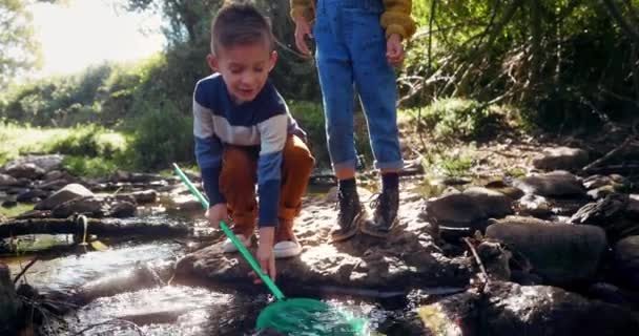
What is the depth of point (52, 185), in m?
6.807
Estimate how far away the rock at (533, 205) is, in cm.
356.2
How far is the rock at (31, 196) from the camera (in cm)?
606.4
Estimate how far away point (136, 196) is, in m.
5.402
